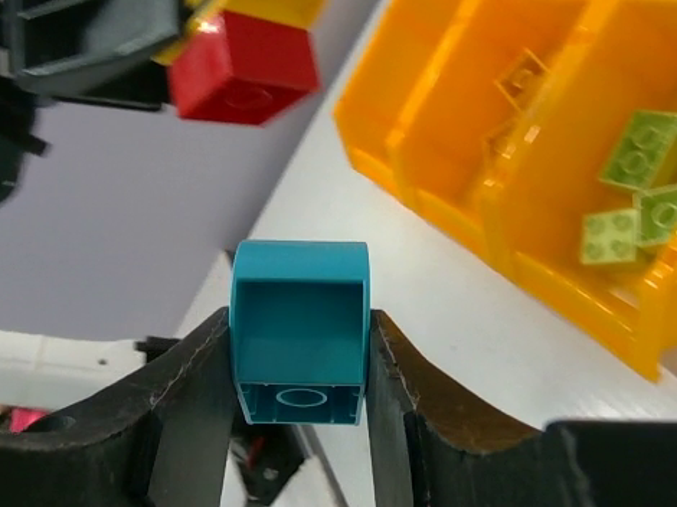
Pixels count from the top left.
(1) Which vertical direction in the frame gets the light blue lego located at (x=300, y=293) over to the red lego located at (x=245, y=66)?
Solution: Up.
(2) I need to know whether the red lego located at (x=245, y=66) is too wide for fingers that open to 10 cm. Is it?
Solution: No.
